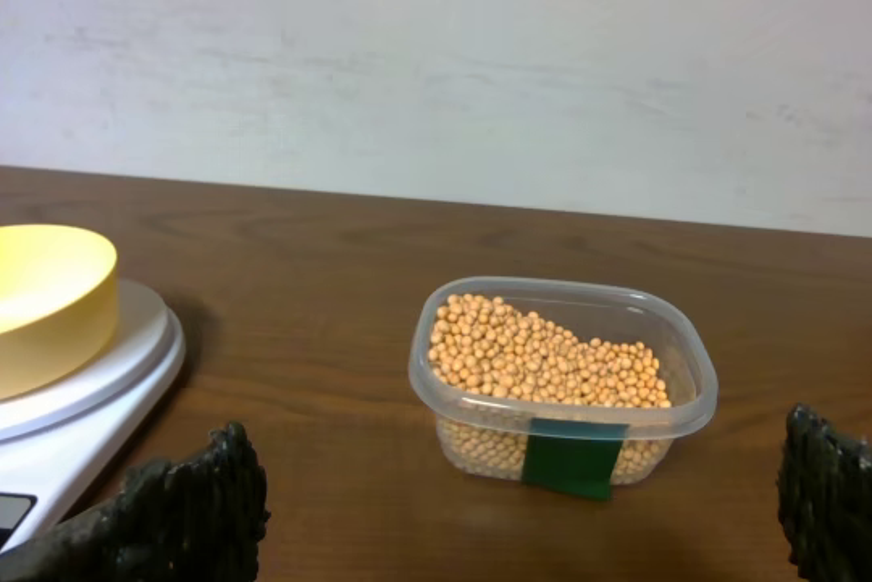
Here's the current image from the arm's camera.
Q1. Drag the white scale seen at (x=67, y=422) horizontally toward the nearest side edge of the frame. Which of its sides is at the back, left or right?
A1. right

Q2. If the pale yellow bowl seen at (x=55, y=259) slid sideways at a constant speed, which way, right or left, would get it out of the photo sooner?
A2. left

